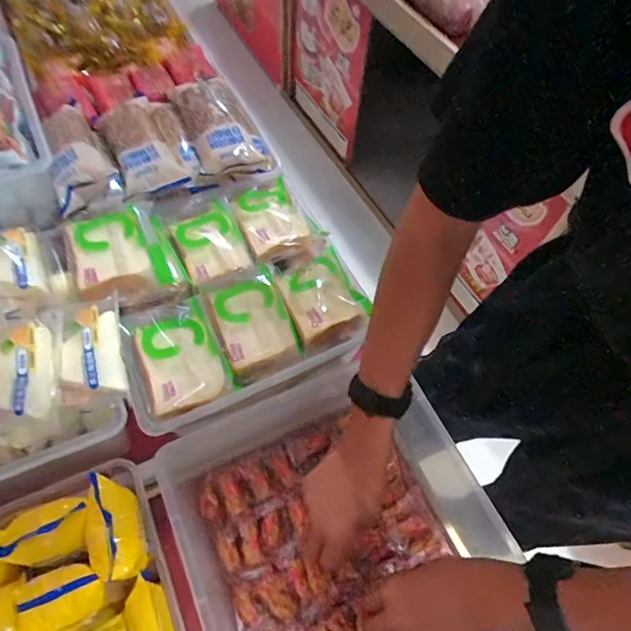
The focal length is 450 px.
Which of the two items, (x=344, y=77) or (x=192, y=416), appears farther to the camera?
(x=344, y=77)

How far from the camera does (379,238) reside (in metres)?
2.051

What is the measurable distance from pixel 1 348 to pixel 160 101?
396 millimetres

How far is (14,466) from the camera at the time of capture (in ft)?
1.382

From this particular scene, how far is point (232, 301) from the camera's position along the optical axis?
1.722 feet

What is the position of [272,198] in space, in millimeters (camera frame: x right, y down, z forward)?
(-57, -154, 593)

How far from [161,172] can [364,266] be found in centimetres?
153.1

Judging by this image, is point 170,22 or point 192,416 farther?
point 170,22

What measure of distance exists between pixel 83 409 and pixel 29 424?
0.152 ft

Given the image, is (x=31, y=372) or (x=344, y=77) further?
(x=344, y=77)

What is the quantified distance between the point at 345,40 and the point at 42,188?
1.097m

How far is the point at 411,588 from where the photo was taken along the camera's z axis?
41.5 cm

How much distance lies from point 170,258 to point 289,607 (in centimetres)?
41.1

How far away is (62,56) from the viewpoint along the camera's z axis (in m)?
0.654

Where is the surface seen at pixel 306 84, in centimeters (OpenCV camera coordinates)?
(-3.3, -82.4, 160.6)

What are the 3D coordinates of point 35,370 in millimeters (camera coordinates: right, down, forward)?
(-262, 51, 422)

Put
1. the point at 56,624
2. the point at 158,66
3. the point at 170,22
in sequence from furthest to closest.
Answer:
the point at 170,22 > the point at 158,66 > the point at 56,624

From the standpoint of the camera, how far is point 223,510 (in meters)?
0.522

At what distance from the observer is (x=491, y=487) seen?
863mm

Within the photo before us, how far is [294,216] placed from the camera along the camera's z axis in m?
0.590

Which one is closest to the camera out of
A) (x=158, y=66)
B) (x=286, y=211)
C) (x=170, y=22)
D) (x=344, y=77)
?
(x=286, y=211)

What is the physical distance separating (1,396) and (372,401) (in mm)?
339

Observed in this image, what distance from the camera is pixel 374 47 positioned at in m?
1.365
